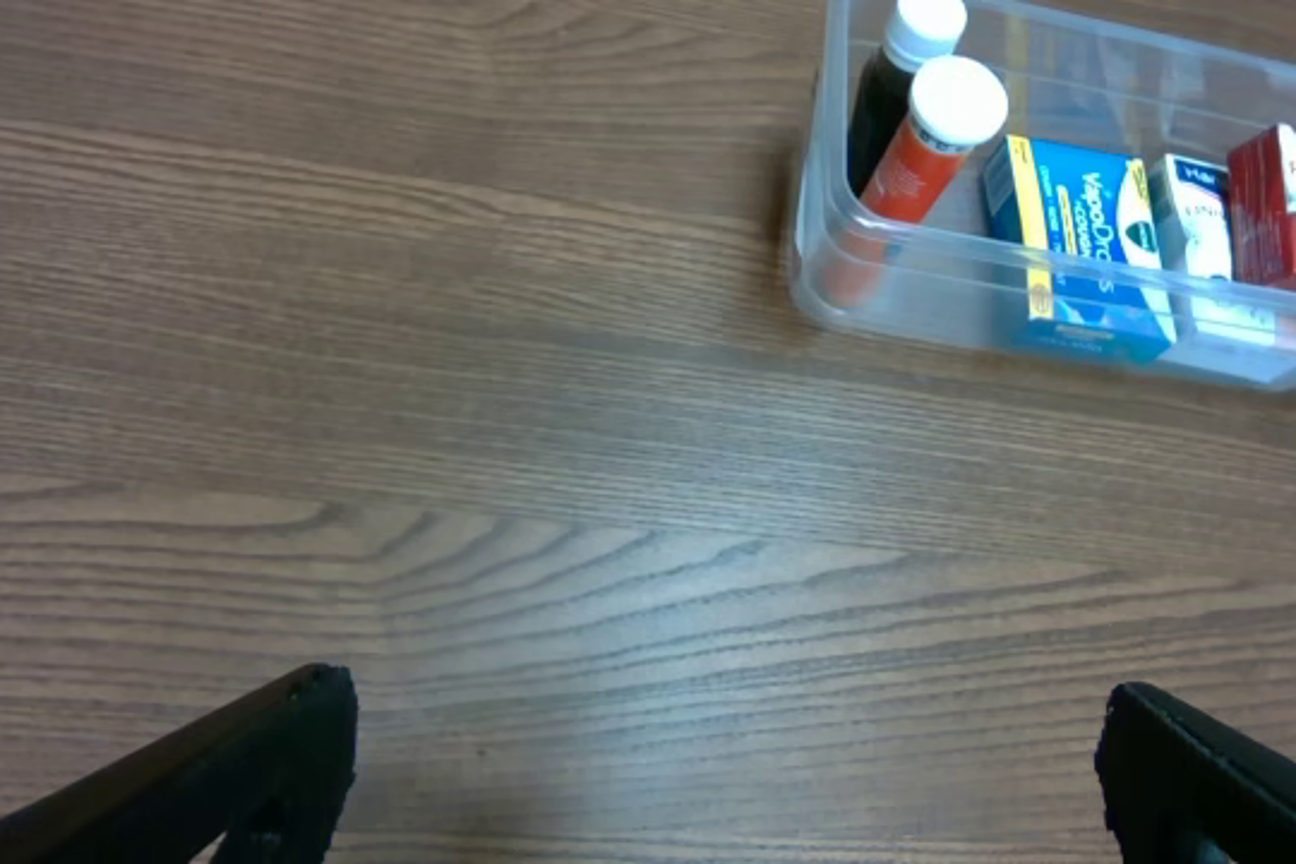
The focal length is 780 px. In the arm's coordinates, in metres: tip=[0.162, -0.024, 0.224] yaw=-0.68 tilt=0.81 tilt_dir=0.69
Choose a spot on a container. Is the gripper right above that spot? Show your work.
Container: pixel (1119, 87)
Where the gripper would land: (601, 703)
Offset right in the picture ≈ 0.231 m
Offset up in the picture ≈ 0.288 m
Picture right, in the arm's axes = (cos(yaw), sin(yaw)) = (cos(-0.68), sin(-0.68)) = (0.778, -0.629)
Picture up, in the arm's axes = (-sin(yaw), cos(yaw)) = (0.629, 0.778)
Move = offset right × picture right + offset up × picture up = 0.231 × (0.778, -0.629) + 0.288 × (0.629, 0.778) = (0.361, 0.079) m
New position = tip + move = (0.162, -0.024) + (0.361, 0.079) = (0.523, 0.055) m
Length of the move = √(0.361² + 0.079²) = 0.370 m
Lined up (within 0.02 m)? 0.370 ≥ 0.02, so no
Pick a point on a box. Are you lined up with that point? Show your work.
Box: pixel (1066, 193)
Where the gripper would land: (601, 703)
Offset right in the picture ≈ 0.218 m
Offset up in the picture ≈ 0.249 m
Picture right, in the arm's axes = (cos(yaw), sin(yaw)) = (cos(-0.68), sin(-0.68)) = (0.778, -0.629)
Picture up, in the arm's axes = (-sin(yaw), cos(yaw)) = (0.629, 0.778)
Move = offset right × picture right + offset up × picture up = 0.218 × (0.778, -0.629) + 0.249 × (0.629, 0.778) = (0.326, 0.057) m
New position = tip + move = (0.162, -0.024) + (0.326, 0.057) = (0.488, 0.033) m
Length of the move = √(0.326² + 0.057²) = 0.331 m
Lined up (within 0.02 m)? 0.331 ≥ 0.02, so no
